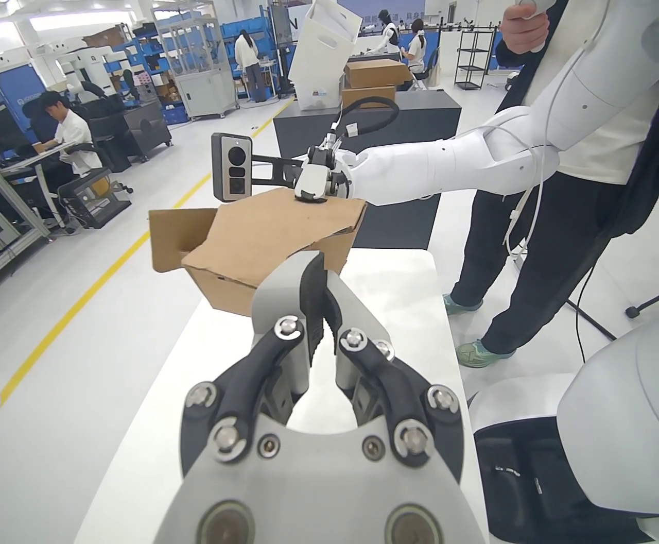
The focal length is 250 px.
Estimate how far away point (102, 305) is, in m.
1.580
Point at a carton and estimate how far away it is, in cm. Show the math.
Pixel: (383, 72)
Edge pixels: (346, 76), (409, 70)
Size in pixels = √((409 − 346)² + (76 − 70)²) = 63 px
True size ≈ 23.9 cm
Distance from the camera = focal length × true size / size in pixels = 250 × 23.9 / 63 = 94.8 cm
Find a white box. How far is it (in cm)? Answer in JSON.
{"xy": [330, 31], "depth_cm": 84.4}
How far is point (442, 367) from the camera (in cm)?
45.3
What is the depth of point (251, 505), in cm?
4.9
